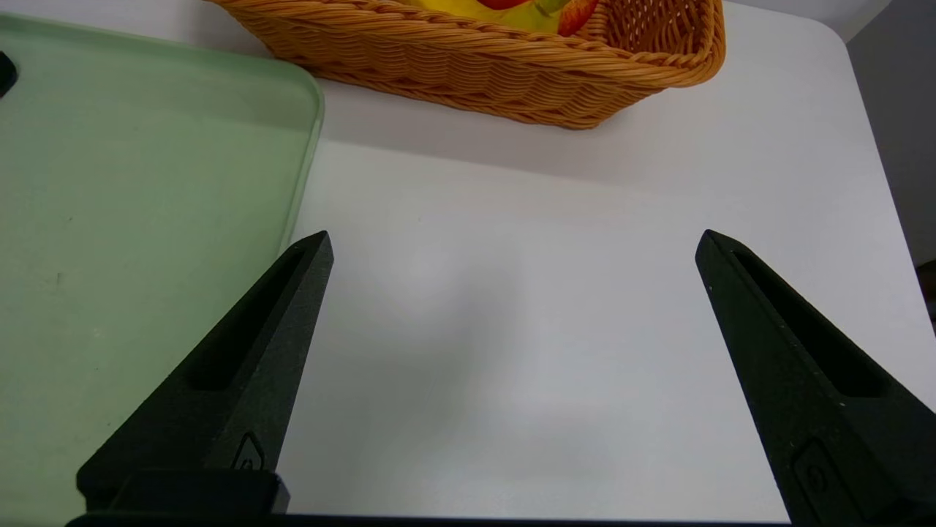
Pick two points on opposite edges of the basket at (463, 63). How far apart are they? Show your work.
Real size ≈ 24.7 cm
Opposite edges: (298, 64), (720, 64)
Size in pixels = 720 − 298 = 422 px
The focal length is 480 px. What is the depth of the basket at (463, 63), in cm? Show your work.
Depth = focal length × real size ÷ size in pixels = 480 × 24.7 ÷ 422 = 28.1 cm
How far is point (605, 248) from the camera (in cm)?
29.3
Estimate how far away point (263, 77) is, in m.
0.301
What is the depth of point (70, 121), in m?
0.273
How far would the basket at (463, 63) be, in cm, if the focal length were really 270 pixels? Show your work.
Depth = focal length × real size ÷ size in pixels = 270 × 24.7 ÷ 422 = 15.8 cm
